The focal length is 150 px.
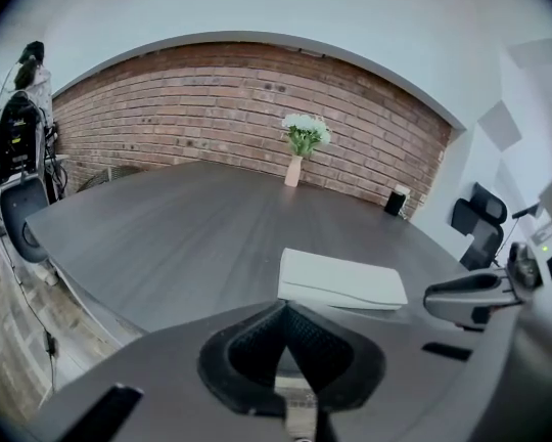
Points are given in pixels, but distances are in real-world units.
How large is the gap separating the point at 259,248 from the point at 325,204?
1.222 feet

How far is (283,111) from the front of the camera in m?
0.67

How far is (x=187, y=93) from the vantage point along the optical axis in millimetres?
646

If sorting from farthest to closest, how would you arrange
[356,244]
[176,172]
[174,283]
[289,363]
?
1. [176,172]
2. [356,244]
3. [174,283]
4. [289,363]

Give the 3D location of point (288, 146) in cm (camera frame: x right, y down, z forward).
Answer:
(6.3, -37.9, 73.9)

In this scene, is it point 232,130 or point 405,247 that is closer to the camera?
point 405,247

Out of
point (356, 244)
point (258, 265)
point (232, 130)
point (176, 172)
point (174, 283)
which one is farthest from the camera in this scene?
point (232, 130)

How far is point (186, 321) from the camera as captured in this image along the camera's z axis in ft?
0.36

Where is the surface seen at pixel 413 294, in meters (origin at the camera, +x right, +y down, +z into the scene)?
(0.226, 0.122, 0.187)

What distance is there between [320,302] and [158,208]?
0.32m

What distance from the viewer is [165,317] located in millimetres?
106

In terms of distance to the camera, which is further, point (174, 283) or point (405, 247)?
point (405, 247)

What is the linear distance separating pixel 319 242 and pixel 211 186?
0.34 m

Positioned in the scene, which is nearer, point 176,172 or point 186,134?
point 176,172

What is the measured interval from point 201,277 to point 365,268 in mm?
197

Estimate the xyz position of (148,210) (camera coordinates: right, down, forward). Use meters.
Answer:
(-0.241, -0.020, 0.246)

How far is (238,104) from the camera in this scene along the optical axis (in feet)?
2.19

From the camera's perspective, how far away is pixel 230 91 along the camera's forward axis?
0.64m

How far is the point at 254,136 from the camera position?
0.73m

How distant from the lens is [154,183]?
0.36 meters

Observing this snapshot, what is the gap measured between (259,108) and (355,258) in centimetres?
78.9

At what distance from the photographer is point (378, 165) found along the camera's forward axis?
72.2 centimetres

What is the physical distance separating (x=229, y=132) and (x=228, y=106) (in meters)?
0.14
